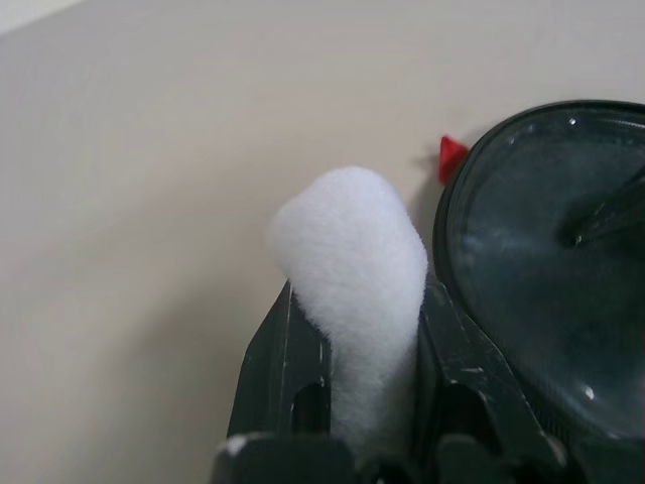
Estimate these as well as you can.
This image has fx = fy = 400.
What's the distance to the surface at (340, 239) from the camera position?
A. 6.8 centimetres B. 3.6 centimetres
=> A
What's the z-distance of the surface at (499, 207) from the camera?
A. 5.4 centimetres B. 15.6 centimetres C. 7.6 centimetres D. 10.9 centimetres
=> B
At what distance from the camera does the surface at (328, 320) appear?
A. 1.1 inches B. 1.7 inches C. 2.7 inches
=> C
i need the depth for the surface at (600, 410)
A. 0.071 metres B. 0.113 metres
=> B
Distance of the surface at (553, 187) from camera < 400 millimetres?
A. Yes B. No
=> A
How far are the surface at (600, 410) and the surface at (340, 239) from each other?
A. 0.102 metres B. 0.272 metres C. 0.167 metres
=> A
